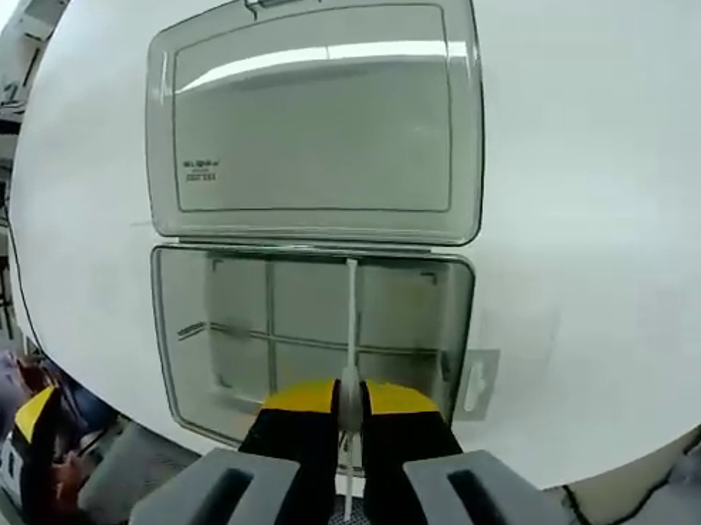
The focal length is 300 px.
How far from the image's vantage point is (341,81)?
11.0cm

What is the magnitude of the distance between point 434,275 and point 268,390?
0.13 m

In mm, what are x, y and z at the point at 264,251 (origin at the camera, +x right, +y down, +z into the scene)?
(-50, -6, 171)

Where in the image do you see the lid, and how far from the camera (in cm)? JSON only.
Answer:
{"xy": [314, 114], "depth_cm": 11.7}

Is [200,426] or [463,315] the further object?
[200,426]

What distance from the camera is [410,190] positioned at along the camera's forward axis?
0.395ft

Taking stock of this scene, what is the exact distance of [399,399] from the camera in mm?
93

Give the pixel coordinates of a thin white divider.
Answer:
(351, 327)

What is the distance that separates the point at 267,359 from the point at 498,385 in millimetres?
148

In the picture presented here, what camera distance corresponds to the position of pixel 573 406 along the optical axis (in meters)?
0.15

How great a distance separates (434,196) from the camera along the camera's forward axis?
11.9 centimetres

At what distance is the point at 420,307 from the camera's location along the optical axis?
6.35 inches

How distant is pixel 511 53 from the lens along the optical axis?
136 mm

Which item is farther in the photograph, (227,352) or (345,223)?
(227,352)

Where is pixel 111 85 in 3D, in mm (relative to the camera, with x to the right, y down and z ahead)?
(-258, -187, 201)

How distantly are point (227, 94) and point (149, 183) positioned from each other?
2.61 inches

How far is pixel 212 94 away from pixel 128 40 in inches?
10.12

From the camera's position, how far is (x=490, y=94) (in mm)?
143
